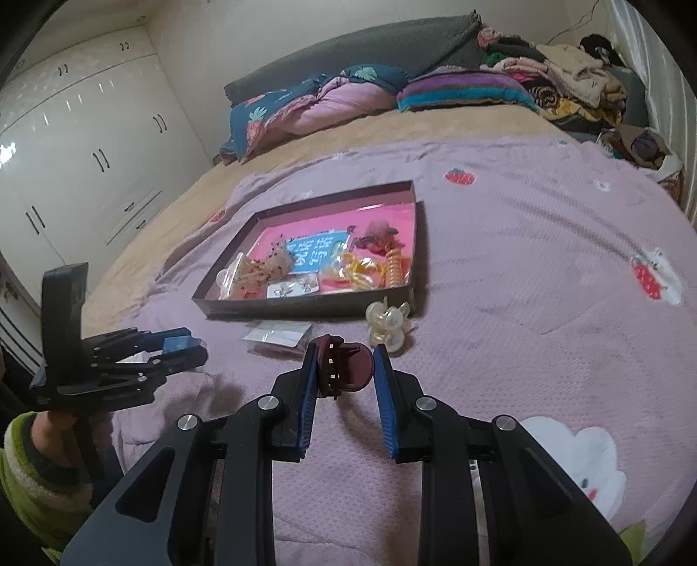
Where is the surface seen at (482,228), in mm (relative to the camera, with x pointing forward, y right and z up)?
(299, 170, 72)

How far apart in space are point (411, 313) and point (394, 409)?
183mm

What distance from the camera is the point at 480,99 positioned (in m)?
0.805

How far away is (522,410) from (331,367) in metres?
0.149

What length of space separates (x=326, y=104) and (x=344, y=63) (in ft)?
2.671

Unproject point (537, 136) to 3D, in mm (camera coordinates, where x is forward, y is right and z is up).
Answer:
(479, 496, 388)

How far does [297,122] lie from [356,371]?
1346mm

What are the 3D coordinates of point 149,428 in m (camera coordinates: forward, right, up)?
(0.241, -0.258, -0.187)

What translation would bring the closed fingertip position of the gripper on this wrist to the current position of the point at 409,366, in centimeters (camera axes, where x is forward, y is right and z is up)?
(8.4, 5.2, -3.1)

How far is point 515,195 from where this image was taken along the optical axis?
32.2cm

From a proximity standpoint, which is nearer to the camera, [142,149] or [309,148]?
[309,148]

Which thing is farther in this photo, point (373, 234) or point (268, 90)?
point (268, 90)

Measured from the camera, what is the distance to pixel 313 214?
458 mm

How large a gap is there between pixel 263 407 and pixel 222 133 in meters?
2.971

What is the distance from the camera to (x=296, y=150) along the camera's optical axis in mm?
994

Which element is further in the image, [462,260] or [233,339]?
[233,339]

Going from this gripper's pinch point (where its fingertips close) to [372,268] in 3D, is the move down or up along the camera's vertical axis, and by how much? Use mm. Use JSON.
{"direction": "up", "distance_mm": 56}

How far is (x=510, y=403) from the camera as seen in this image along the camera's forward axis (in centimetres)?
15.8

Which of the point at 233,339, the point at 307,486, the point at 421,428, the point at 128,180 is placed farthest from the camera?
the point at 128,180

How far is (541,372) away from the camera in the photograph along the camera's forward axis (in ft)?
0.531

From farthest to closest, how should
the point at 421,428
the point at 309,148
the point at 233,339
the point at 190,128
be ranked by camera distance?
the point at 190,128, the point at 309,148, the point at 233,339, the point at 421,428

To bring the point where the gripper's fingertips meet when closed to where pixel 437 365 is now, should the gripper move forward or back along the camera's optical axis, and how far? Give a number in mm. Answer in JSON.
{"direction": "forward", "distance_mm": 75}

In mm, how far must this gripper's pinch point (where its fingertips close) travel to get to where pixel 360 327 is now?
132

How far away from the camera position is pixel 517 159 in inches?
15.96

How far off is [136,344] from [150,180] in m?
2.549

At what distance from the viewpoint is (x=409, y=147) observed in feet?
1.880

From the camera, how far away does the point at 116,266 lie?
0.885 m
